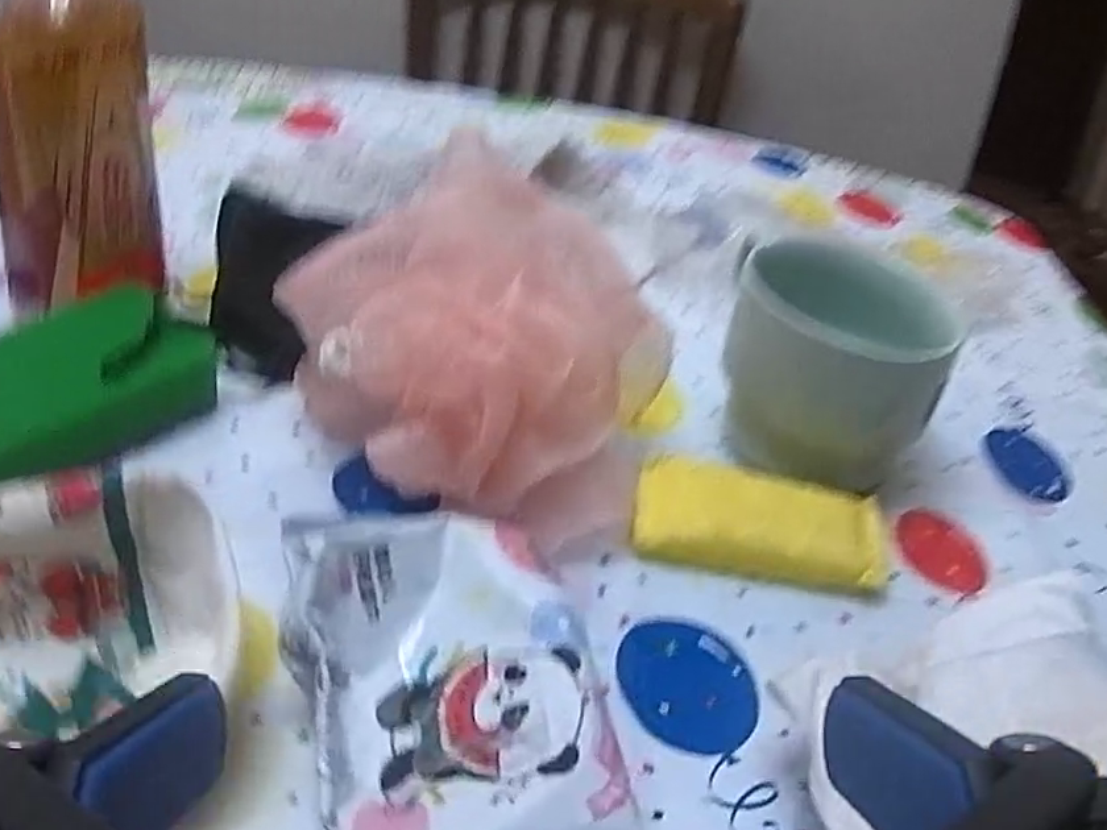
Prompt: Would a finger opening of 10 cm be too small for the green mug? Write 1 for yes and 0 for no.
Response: 0

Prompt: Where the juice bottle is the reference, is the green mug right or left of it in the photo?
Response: right

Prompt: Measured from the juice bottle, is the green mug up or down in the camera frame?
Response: down

